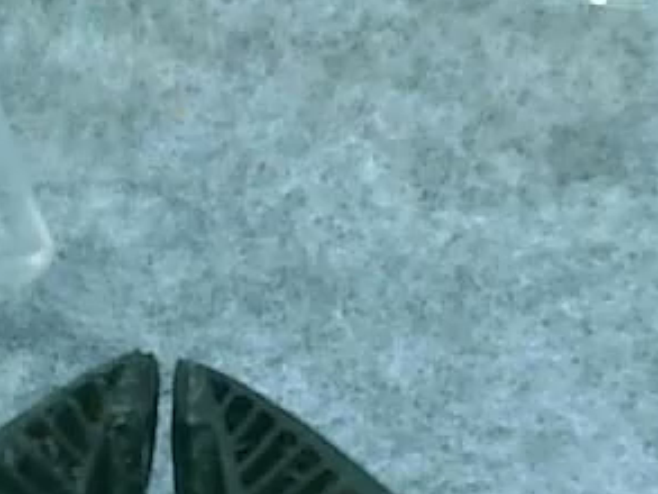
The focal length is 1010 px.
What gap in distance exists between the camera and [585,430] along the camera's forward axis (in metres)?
0.138

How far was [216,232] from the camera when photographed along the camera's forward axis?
0.453 feet

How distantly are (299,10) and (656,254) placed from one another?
0.059 m

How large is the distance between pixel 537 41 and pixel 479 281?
3.5 cm

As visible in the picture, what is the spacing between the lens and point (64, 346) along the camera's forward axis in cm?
13.6

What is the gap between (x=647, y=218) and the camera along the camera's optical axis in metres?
0.141

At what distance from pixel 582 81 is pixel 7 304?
8.5cm

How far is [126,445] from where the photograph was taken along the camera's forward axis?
0.111 meters

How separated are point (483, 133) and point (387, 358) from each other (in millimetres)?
34

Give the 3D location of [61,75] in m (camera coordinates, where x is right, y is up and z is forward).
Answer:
(-0.038, 0.024, 0.139)

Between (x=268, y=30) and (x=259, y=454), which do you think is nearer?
(x=259, y=454)

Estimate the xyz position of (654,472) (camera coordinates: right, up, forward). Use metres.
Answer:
(0.042, -0.029, 0.138)

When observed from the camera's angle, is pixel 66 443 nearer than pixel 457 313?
Yes

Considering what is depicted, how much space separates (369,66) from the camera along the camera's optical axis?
141 millimetres

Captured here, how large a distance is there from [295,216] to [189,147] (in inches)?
0.69

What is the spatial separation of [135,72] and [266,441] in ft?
0.189

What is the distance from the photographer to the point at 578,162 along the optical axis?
141mm

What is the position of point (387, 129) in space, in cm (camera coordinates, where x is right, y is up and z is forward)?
(0.8, 1.6, 14.1)

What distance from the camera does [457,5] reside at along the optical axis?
0.143 m

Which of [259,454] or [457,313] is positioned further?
[457,313]

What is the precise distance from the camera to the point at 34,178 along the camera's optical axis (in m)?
0.138
